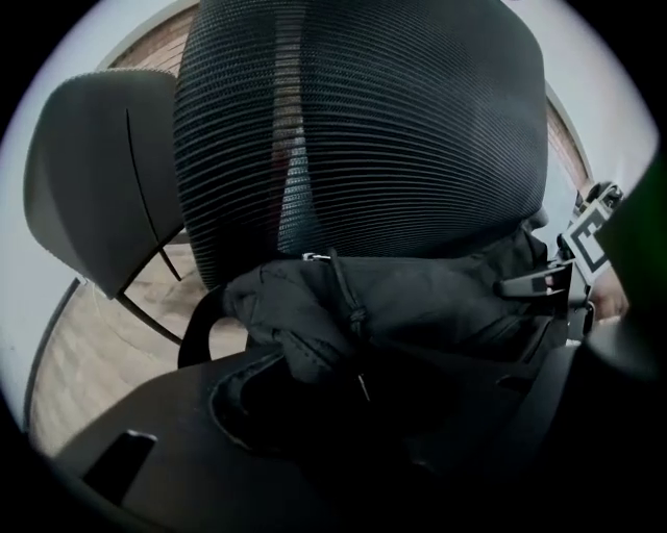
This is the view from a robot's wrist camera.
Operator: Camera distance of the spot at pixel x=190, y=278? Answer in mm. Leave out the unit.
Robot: 674
